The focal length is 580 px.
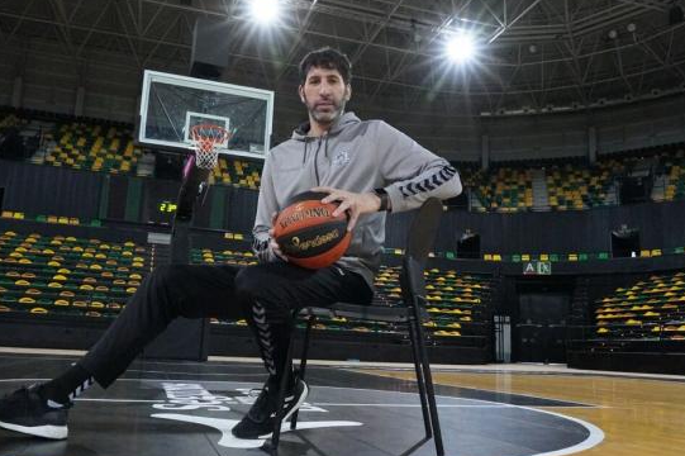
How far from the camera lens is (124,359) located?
6.40ft

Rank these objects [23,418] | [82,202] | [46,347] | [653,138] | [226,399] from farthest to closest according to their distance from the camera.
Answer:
[653,138] > [82,202] > [46,347] > [226,399] > [23,418]

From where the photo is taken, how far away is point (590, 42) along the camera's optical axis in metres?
18.2

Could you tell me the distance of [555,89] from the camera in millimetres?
19701

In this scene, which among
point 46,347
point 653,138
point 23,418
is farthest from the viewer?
point 653,138

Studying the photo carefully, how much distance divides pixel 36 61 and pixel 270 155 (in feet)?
63.1

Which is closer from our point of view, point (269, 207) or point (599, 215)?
point (269, 207)

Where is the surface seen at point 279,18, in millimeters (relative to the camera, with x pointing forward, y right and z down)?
(15892, -1736, -5729)

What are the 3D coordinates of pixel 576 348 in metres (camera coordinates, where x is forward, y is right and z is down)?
(13.19, 5.28, 2.73)

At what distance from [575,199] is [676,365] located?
9.24 meters

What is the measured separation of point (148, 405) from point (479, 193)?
1856cm

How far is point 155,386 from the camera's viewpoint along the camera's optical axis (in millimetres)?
4083

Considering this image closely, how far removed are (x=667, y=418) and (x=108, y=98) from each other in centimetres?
1901

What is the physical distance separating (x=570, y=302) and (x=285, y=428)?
16.6 metres

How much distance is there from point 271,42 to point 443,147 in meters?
7.49

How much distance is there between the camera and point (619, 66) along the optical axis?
59.9 ft

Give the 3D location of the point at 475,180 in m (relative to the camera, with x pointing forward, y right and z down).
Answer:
(20.92, 4.76, -1.70)

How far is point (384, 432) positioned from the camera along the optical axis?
2.36m

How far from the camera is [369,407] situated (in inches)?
132

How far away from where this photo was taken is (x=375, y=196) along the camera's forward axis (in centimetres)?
201

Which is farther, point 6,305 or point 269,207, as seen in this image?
point 6,305

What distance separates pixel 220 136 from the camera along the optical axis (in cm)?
815

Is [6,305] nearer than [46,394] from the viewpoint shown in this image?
No
